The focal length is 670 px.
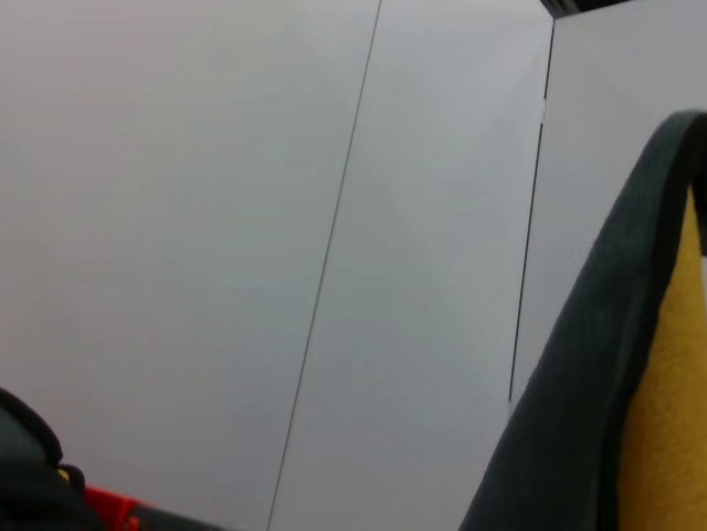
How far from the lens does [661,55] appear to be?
1043 mm

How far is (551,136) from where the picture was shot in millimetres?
1087

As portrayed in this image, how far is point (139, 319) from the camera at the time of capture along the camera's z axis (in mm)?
495

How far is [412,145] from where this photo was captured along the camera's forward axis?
0.81 metres

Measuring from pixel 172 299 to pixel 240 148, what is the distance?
15.2 centimetres

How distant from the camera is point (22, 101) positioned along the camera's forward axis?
0.45 metres

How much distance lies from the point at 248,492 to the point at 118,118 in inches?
12.29

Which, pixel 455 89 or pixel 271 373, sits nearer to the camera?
pixel 271 373

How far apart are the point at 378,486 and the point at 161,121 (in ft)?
1.34

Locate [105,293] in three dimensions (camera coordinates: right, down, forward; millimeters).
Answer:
(-169, 17, 477)

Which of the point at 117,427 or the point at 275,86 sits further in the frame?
the point at 275,86

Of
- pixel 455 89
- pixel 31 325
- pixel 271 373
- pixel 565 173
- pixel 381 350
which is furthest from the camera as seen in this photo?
pixel 565 173

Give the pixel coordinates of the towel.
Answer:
(663, 399)

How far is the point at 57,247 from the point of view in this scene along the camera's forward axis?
454 mm

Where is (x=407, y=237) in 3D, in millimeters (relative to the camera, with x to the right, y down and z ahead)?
(71, -37, 779)

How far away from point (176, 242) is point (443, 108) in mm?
472

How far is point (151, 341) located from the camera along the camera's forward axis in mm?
501

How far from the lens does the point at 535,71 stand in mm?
1107
